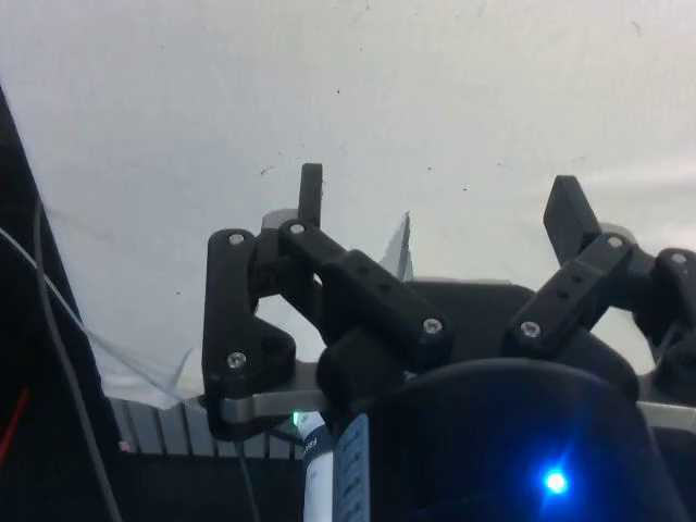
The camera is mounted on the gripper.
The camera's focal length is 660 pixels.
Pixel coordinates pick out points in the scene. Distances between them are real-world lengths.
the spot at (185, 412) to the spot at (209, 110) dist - 21.1 inches
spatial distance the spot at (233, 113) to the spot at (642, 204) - 16.4 inches
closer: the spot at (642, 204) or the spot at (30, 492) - the spot at (642, 204)
